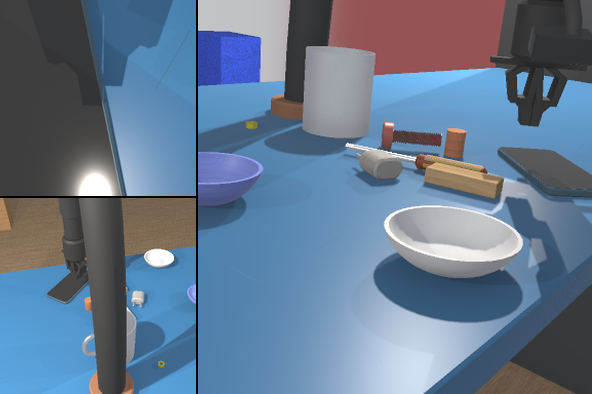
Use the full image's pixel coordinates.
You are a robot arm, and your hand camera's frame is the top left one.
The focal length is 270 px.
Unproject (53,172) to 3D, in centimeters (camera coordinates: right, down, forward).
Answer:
(-2.3, 3.9, 14.3)

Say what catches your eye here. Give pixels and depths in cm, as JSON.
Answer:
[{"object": "phone", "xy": [27, 101], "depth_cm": 12.8}]

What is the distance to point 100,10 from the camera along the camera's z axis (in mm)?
122

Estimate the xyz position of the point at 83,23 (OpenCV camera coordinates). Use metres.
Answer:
(-0.007, -0.032, 0.116)

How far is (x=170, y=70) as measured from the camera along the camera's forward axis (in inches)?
5.25

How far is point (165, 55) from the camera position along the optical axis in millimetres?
130

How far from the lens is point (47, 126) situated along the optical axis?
0.437ft

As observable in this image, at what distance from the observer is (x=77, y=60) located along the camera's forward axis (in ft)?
0.400

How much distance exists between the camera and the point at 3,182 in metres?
0.144

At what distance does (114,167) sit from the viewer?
0.468 feet

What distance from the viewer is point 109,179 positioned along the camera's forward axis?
0.477ft
